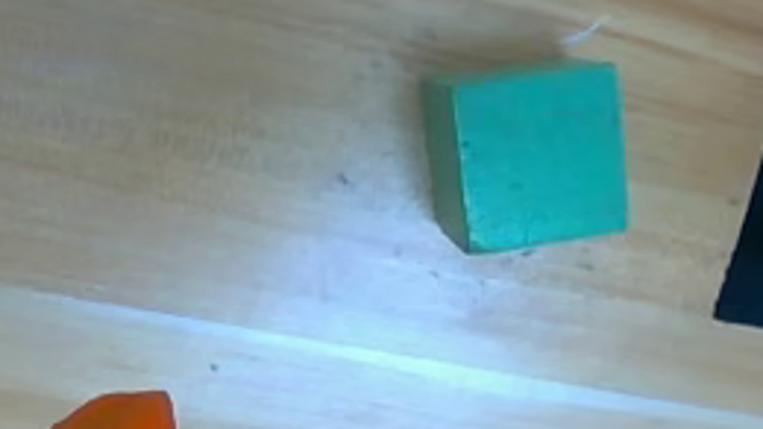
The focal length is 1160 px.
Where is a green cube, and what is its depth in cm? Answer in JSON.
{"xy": [526, 145], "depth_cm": 26.9}
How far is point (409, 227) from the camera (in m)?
0.311
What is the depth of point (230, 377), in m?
0.314
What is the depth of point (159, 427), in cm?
13.1
